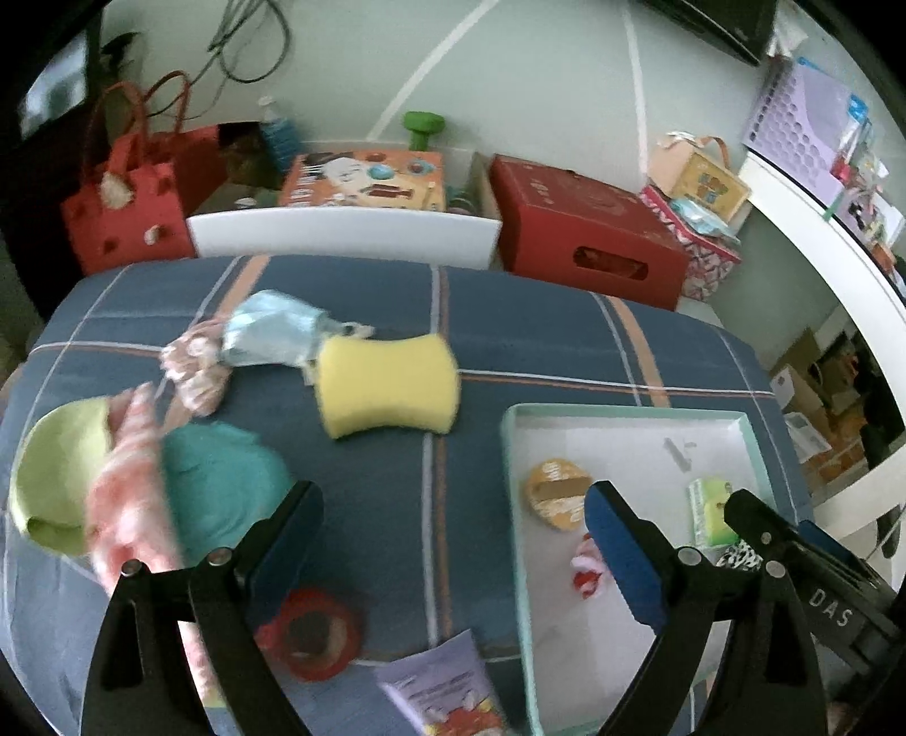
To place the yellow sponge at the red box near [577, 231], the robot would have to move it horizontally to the right in the image.
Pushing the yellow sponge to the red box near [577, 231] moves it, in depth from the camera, farther
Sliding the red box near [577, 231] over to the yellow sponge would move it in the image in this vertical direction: down.
